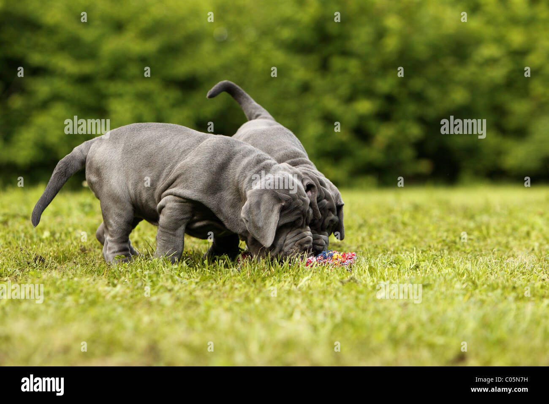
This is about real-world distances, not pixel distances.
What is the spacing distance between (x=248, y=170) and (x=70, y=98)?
13.3 metres

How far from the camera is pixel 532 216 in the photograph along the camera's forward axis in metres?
7.07

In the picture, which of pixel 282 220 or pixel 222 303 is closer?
pixel 222 303

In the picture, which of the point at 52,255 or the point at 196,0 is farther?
the point at 196,0

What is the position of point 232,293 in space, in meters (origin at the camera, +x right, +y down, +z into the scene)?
(-0.26, 0.57, 3.29)

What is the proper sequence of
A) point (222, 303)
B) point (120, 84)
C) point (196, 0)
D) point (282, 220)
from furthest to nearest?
point (196, 0)
point (120, 84)
point (282, 220)
point (222, 303)

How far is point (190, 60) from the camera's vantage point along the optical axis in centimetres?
1681

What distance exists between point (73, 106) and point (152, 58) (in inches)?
110

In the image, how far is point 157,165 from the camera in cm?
410

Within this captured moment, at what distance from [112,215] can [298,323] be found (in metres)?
2.07

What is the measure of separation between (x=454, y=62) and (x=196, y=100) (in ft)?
29.7

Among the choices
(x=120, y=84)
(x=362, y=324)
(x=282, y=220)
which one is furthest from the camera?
(x=120, y=84)

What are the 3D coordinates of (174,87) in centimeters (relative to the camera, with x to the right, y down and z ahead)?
(-312, -357, 1664)

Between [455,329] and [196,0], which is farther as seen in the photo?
[196,0]

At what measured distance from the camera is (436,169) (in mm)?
19422

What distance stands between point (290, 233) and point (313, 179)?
0.54 m

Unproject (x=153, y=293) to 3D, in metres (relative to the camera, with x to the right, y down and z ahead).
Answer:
(-0.74, 0.56, 3.26)

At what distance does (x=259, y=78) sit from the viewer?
726 inches

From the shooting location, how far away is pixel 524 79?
64.6ft

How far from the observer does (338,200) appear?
14.6 feet

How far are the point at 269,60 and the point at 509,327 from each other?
53.9 feet

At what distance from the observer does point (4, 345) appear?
90.8 inches

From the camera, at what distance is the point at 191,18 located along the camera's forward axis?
17484 millimetres
